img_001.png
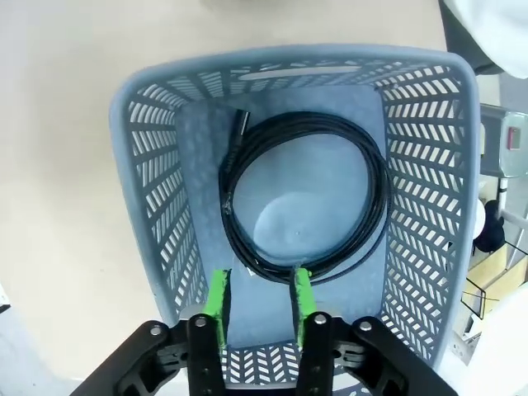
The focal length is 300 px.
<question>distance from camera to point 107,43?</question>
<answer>22.7 centimeters</answer>
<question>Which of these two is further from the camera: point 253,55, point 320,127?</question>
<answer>Point 320,127</answer>
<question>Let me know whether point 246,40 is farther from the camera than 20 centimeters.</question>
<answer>Yes</answer>
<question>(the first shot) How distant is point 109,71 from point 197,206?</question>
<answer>15.7 centimeters</answer>
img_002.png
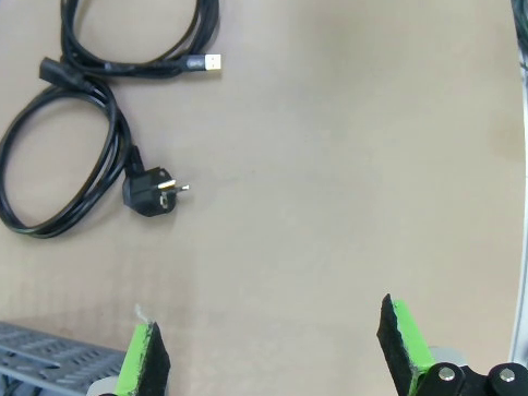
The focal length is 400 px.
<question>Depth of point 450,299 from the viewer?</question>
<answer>30.8 centimeters</answer>
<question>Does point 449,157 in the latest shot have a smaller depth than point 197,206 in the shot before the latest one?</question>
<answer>No</answer>
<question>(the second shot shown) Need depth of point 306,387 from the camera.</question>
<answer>30.2 centimeters</answer>
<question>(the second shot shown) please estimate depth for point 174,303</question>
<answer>31.5 centimeters</answer>
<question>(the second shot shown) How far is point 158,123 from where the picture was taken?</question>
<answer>33.6 centimeters</answer>
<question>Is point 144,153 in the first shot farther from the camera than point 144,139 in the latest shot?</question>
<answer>No</answer>
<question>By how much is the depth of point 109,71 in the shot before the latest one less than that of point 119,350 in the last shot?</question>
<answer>7.5 centimeters</answer>
